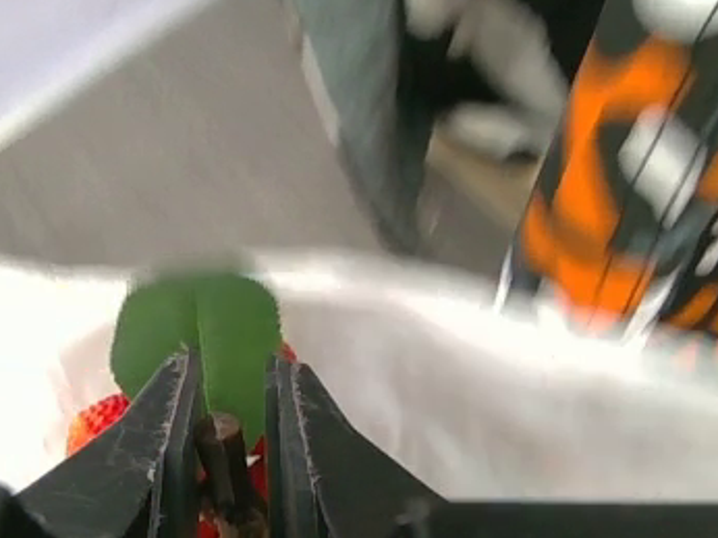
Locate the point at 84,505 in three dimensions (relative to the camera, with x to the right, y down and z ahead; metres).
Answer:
(-0.027, 0.023, 0.077)

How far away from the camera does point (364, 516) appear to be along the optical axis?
3.06 inches

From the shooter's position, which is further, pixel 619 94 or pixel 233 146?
pixel 233 146

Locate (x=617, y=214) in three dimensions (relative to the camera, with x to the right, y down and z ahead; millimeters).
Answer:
(49, -10, 164)

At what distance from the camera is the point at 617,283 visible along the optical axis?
6.98 inches

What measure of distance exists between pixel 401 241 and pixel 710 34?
0.29 meters

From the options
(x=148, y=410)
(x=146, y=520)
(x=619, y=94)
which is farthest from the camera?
(x=619, y=94)

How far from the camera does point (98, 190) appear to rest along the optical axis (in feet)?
1.67

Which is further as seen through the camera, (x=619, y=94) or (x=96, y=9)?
(x=96, y=9)

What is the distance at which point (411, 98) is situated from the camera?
37.4cm

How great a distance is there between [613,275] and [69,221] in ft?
1.32

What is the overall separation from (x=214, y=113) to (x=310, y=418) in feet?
1.46

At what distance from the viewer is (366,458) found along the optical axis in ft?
0.32

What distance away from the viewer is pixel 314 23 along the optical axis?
0.28 m

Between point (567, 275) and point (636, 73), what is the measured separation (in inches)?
2.37

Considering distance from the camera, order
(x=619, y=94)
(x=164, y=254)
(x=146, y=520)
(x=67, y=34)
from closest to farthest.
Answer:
1. (x=146, y=520)
2. (x=619, y=94)
3. (x=164, y=254)
4. (x=67, y=34)

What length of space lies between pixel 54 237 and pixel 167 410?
0.42m

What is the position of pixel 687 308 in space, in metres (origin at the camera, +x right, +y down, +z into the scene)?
(0.134, 0.017, 0.352)

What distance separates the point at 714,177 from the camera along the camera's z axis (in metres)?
0.14

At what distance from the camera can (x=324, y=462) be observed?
9.4 cm

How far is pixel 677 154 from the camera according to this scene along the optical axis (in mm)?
144

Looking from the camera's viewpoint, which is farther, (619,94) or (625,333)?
(625,333)

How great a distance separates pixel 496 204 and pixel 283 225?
0.402 feet
